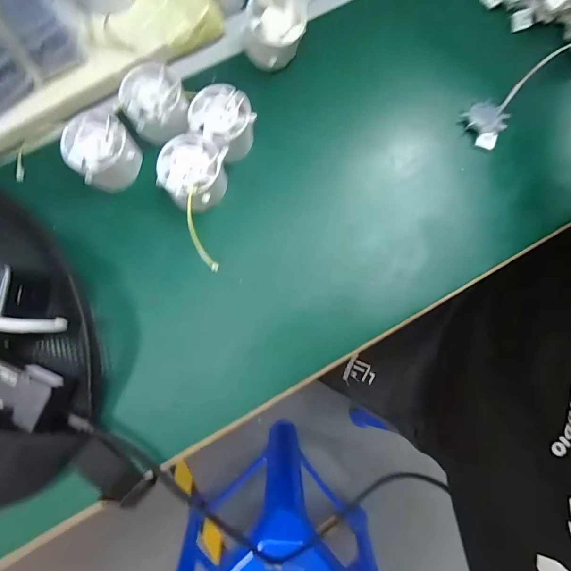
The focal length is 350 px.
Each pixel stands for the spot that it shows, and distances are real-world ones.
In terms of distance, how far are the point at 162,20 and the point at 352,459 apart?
1040 millimetres

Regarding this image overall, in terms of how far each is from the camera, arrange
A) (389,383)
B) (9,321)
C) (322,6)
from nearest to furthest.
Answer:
(9,321), (322,6), (389,383)

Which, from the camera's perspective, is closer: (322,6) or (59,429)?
(59,429)

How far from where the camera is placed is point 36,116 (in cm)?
29.4

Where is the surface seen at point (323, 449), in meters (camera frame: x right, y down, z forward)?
(0.108, 0.471, 0.991)

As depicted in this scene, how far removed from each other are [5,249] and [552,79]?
0.523m

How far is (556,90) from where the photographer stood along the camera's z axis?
1.111 ft

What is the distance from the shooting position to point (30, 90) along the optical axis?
0.283 m

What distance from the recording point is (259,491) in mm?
889

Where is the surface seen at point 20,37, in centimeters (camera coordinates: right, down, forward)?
(-19.4, -18.2, 25.2)

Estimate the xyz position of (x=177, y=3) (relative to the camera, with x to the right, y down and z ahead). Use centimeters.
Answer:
(-9.9, -25.8, 31.6)

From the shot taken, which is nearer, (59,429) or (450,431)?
(59,429)

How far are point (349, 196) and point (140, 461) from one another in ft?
1.094

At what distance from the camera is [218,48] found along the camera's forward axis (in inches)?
13.19

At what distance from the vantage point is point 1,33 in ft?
0.798

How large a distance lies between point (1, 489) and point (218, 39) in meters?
0.411

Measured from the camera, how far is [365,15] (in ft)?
1.152

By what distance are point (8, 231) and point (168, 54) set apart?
206 mm

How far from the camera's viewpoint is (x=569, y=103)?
33.9cm

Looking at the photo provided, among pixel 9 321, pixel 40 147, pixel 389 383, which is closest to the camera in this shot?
pixel 9 321

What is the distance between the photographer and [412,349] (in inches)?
17.07

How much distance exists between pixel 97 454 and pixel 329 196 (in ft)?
1.088

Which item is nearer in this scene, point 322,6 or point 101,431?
point 101,431
